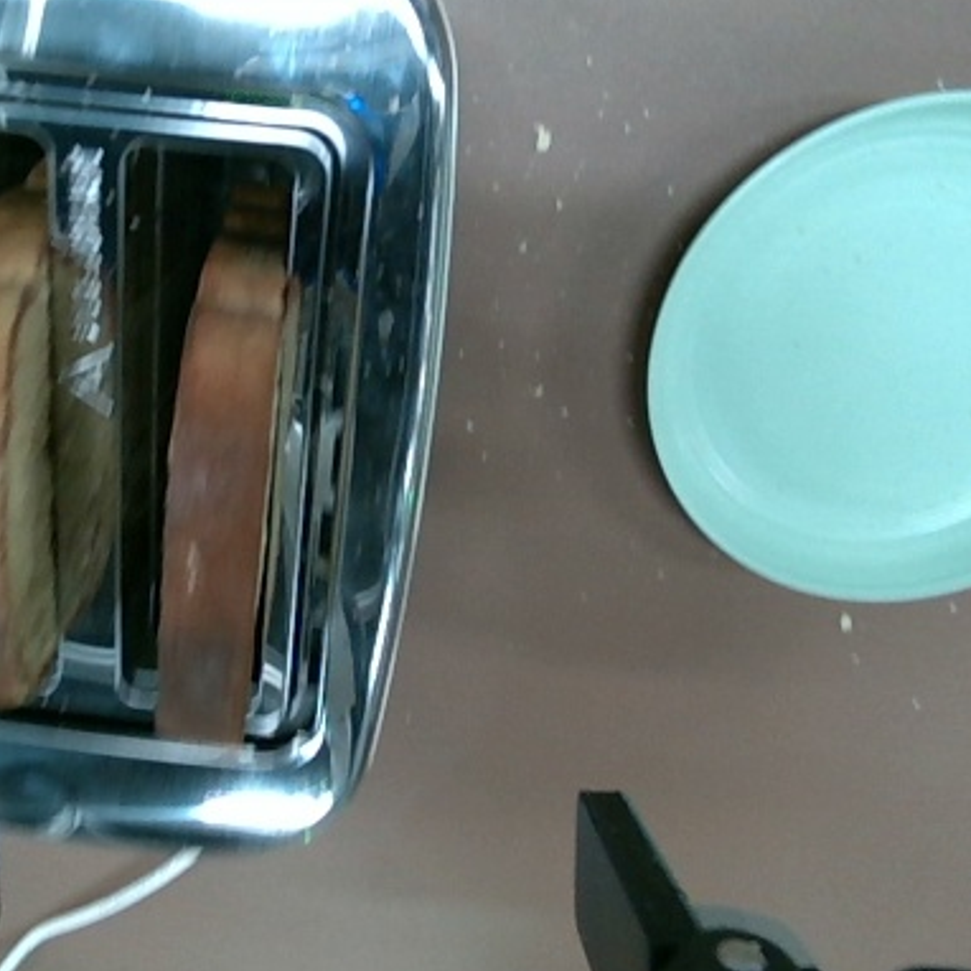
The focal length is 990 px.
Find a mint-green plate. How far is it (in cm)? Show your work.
Position in the image: (906, 354)
Edges: (902, 100), (902, 598)
Span in the image = 598 - 100 = 498 px
True span ≈ 19.8 cm
Distance from the camera = focal length · true span / span in the image = 990 · 19.8 / 498 = 39.4 cm
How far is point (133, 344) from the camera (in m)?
0.224
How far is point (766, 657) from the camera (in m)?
0.445
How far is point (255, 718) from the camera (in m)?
0.257
